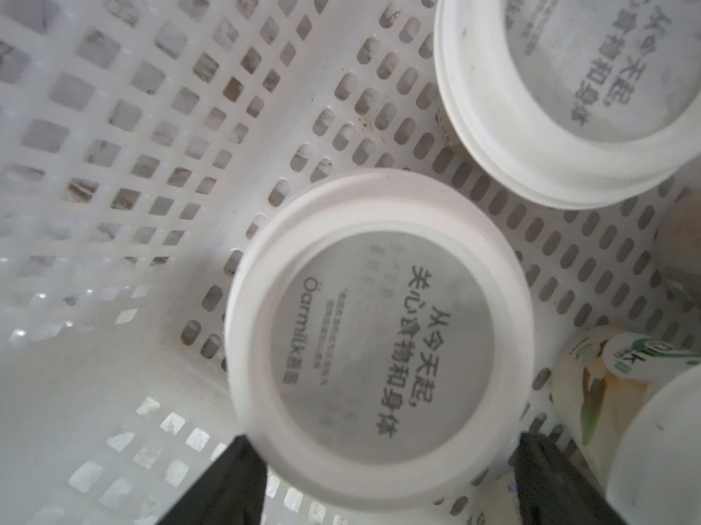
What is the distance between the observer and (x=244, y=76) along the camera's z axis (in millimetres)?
125

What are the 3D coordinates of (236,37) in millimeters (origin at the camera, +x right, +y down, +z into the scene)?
(-32, -61, 113)

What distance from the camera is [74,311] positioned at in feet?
0.41

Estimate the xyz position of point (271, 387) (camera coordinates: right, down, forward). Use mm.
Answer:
(-16, 24, 88)

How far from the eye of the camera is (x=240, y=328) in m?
0.09

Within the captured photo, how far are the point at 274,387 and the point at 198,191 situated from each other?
0.08 metres

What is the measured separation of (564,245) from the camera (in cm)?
15.8

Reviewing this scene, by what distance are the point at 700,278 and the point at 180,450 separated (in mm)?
197

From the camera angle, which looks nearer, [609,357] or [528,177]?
[528,177]

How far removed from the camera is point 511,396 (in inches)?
3.21

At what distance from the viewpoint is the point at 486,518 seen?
0.542ft

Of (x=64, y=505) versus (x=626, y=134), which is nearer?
(x=626, y=134)

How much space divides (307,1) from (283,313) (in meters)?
0.10

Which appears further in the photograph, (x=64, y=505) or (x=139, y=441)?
(x=139, y=441)

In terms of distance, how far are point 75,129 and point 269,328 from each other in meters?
0.06

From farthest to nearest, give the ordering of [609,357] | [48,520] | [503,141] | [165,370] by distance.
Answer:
[165,370] → [609,357] → [48,520] → [503,141]

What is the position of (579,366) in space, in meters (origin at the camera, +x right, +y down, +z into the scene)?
(0.090, 0.037, 0.148)

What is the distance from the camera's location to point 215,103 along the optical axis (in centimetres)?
12.3

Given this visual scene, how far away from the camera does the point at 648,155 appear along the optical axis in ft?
0.24

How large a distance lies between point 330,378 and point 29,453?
0.09 metres

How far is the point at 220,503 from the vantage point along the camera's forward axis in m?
0.08

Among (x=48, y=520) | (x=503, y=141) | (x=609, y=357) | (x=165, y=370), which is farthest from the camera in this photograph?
(x=165, y=370)
